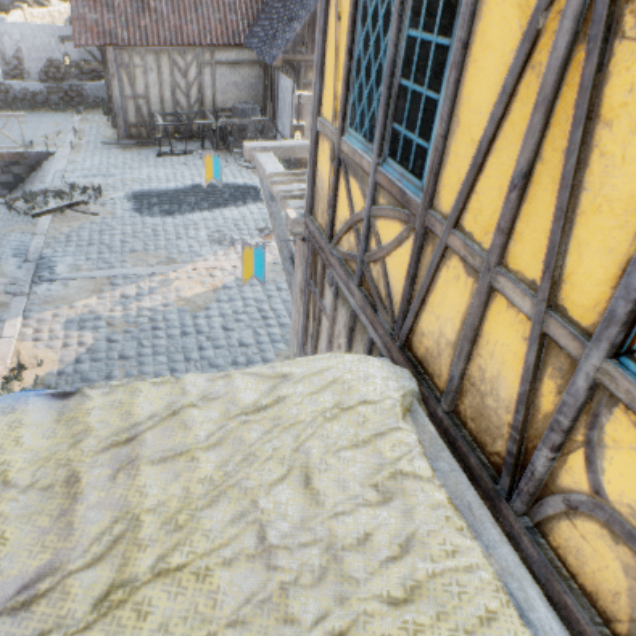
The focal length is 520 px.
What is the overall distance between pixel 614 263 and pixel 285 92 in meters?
16.4

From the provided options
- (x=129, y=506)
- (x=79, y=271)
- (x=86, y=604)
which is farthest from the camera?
(x=79, y=271)

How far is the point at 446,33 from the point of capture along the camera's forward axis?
9.48 feet

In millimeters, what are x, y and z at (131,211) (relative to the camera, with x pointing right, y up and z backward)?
(-4891, 2703, -13241)

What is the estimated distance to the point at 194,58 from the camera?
1772 cm

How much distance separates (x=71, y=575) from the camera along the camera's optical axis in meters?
1.94

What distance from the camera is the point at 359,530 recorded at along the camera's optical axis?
2277 mm

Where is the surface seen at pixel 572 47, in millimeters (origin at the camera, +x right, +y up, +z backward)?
(902, 962, -2106)

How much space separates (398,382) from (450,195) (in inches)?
44.2

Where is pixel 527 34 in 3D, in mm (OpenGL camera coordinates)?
(810, 1106, -2292)

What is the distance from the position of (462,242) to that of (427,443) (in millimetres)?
1097

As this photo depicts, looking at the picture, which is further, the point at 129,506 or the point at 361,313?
the point at 361,313

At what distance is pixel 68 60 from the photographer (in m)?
18.3

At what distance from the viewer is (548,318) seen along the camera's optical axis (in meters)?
2.25

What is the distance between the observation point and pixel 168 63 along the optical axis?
1757 cm

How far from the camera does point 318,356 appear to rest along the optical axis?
3367 mm

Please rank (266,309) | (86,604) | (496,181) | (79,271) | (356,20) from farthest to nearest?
(79,271)
(266,309)
(356,20)
(496,181)
(86,604)

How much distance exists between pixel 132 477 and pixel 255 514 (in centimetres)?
65

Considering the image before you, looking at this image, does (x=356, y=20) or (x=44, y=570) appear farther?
(x=356, y=20)

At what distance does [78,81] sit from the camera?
2242 cm

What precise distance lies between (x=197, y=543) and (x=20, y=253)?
11.0 m

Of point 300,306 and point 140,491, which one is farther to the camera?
point 300,306

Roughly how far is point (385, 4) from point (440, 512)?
10.1 feet
